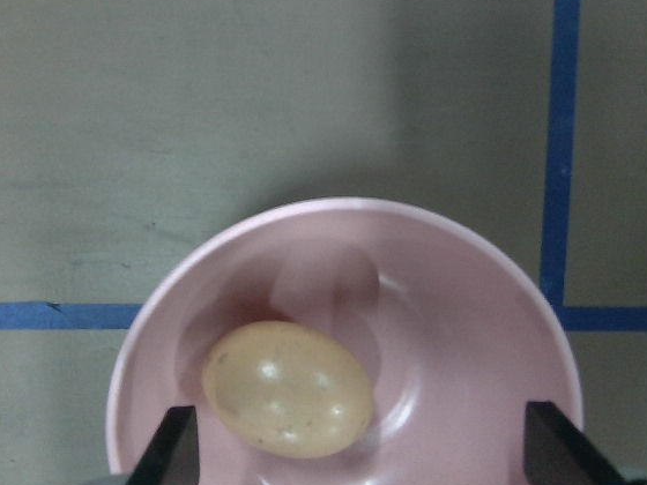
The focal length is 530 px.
How far does the arm still need to advance before the fingertips are even with the brown egg at pixel (289, 390)? around 1.3 cm
By how much should the gripper move forward to bring its tips level with the small pink bowl at pixel (485, 292)? around 0.7 cm
Would the tool's pointing direction hit within 1 cm of the brown egg at pixel (289, 390)? no
How far laterally do the gripper fingers have to travel to be aligned with the small pink bowl at pixel (485, 292)? 4.0 cm to the right
The small pink bowl at pixel (485, 292): does the gripper go up or down in its camera picture to point straight at it? up
